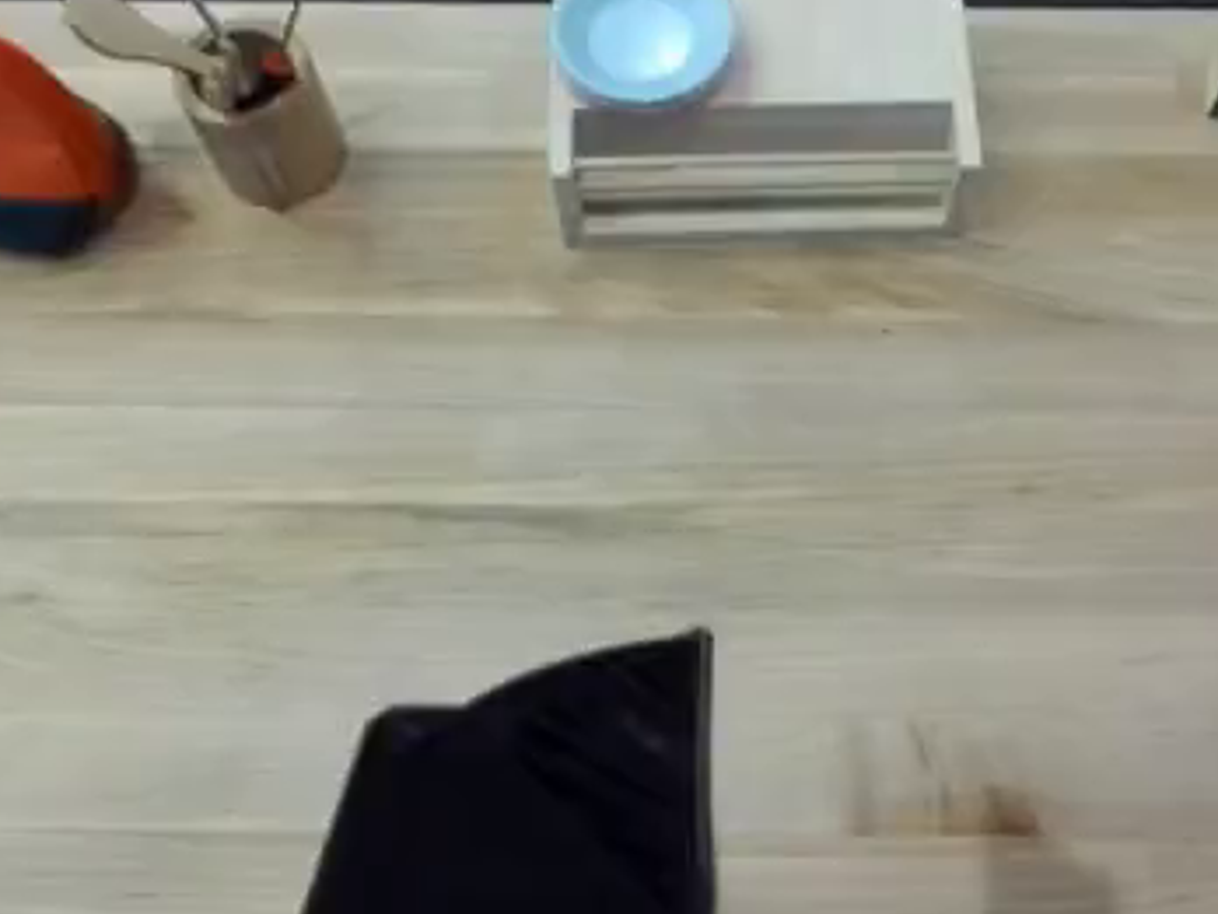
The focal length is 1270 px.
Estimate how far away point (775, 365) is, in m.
0.57
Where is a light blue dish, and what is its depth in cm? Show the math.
Position in the image: (645, 15)
Edges: (551, 31), (733, 31)
Size in pixels = 733 - 551 = 182 px
Physical size: about 7.8 cm
Distance from the camera = focal length * physical size / size in pixels = 1270 * 7.8 / 182 = 54.4 cm
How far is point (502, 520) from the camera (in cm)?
54.3
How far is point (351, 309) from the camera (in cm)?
58.0
